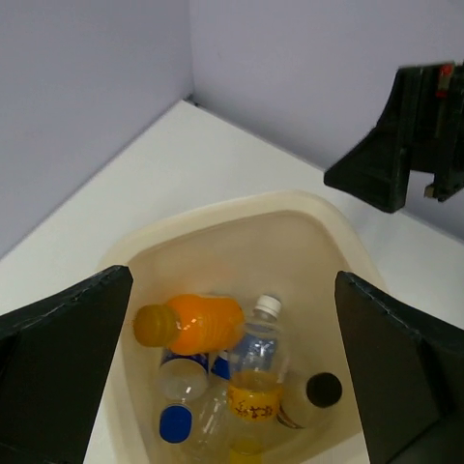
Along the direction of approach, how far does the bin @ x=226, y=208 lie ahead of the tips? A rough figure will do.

13 centimeters

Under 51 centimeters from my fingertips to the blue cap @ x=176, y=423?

yes

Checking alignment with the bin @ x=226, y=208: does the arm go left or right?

left

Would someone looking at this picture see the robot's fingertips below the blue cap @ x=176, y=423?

no

